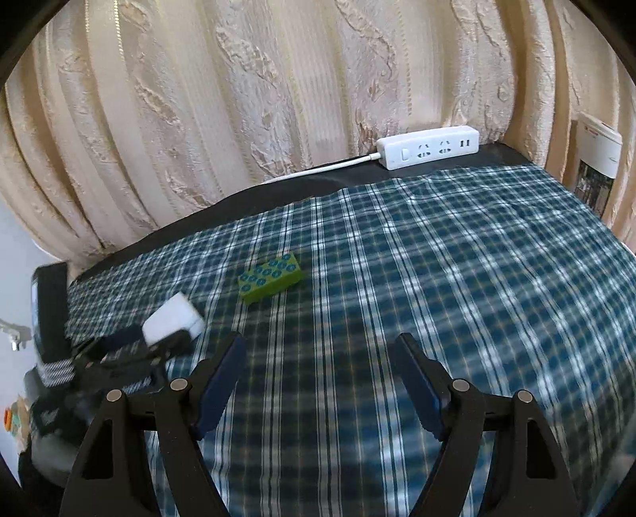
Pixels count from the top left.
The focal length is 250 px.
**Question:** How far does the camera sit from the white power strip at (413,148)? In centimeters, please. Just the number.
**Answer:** 31.3

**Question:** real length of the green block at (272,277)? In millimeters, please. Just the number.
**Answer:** 60

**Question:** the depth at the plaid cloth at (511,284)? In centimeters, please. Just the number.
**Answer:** 15.7

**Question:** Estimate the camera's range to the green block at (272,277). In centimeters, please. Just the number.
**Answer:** 21.8

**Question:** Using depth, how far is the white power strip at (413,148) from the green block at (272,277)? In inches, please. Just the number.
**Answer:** 11.0

